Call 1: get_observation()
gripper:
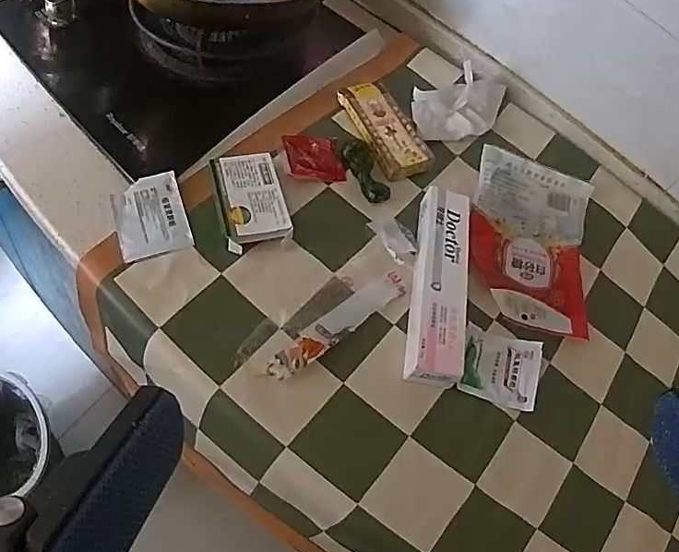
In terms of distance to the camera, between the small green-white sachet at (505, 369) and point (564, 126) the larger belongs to point (564, 126).
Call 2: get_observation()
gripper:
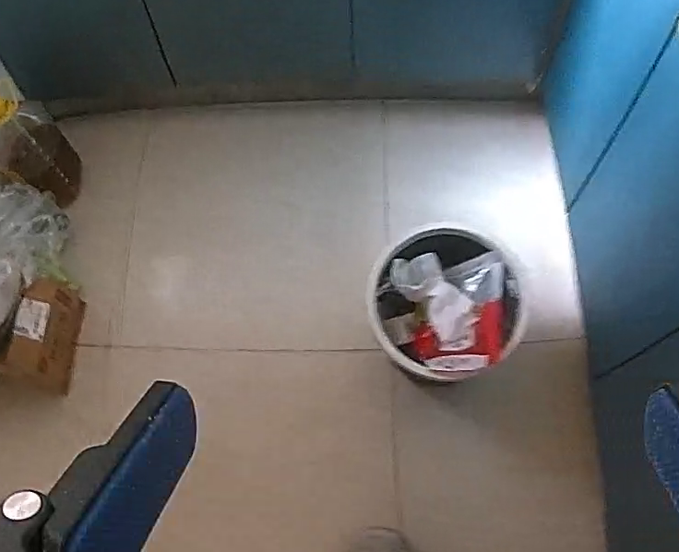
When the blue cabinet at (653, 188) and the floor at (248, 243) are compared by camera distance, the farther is the floor.
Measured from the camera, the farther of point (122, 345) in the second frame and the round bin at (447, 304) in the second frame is point (122, 345) in the second frame.
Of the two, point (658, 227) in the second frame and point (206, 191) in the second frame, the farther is point (206, 191) in the second frame.
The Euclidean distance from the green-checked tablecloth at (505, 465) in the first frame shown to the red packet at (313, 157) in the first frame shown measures 38.1 cm.
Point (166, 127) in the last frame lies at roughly 125.5 cm from the camera.
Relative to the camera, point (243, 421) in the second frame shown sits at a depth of 101.1 cm.
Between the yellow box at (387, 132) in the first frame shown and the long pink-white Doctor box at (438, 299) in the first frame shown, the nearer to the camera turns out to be the long pink-white Doctor box.
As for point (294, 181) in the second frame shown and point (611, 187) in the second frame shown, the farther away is point (294, 181) in the second frame shown.
